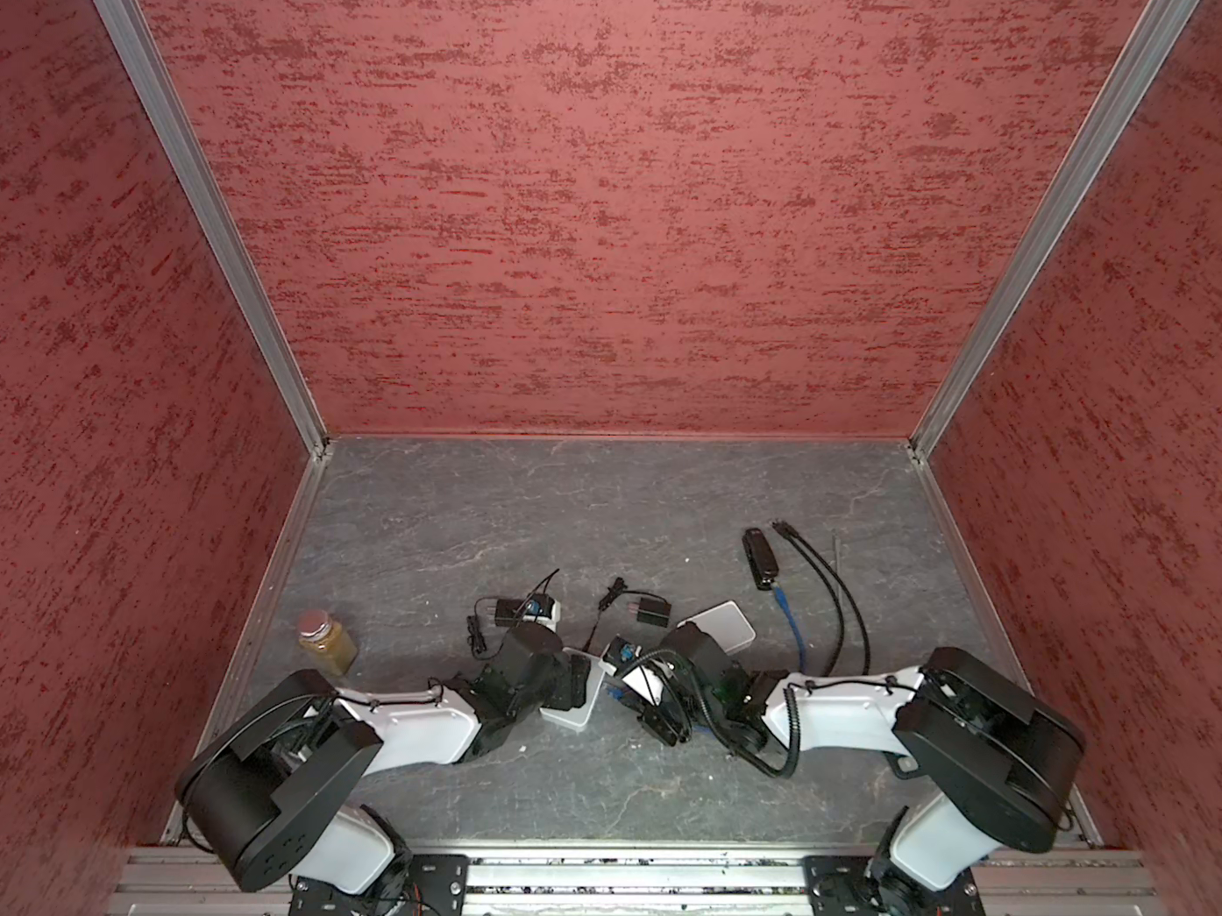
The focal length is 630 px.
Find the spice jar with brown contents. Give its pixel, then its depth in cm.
(330, 642), 86.6 cm
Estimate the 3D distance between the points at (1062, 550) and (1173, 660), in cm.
21.1
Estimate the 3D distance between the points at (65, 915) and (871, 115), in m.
1.330
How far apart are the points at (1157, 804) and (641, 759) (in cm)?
61.9
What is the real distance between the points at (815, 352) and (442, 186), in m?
0.671
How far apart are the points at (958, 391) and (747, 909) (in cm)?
93.8
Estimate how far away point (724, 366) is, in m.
1.137
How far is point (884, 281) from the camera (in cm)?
101.2
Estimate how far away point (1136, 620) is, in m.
0.791
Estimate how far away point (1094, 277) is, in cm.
86.8
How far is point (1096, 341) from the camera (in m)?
0.859
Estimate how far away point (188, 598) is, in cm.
88.3
